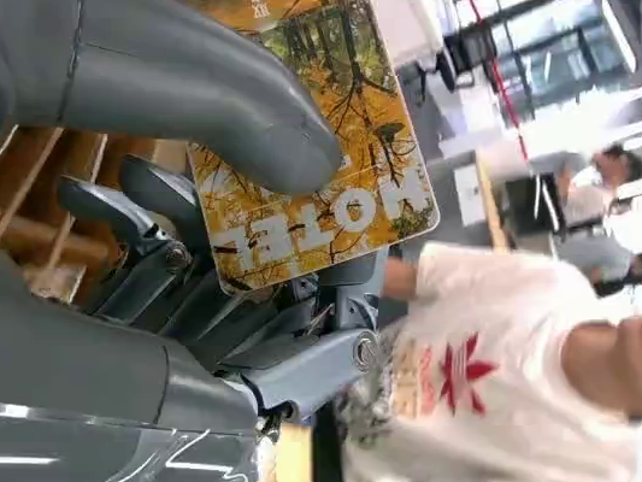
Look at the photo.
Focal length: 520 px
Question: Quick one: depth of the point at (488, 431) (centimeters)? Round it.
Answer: 78 centimeters

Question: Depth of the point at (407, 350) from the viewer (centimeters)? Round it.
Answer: 91 centimeters

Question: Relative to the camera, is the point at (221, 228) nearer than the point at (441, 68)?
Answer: yes

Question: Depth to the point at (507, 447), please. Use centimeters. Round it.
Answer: 76 centimeters

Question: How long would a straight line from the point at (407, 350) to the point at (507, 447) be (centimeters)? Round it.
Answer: 23 centimeters

